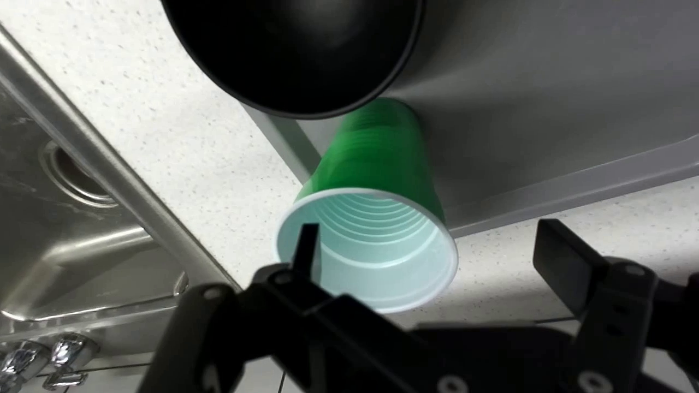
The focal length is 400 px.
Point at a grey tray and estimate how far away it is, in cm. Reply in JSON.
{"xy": [547, 85], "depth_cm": 25.2}
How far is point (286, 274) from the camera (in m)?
0.114
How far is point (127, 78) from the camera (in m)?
0.288
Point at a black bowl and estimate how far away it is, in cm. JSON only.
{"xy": [304, 56], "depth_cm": 23.1}
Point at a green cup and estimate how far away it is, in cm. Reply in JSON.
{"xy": [389, 257], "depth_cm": 24.2}
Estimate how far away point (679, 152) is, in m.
0.265
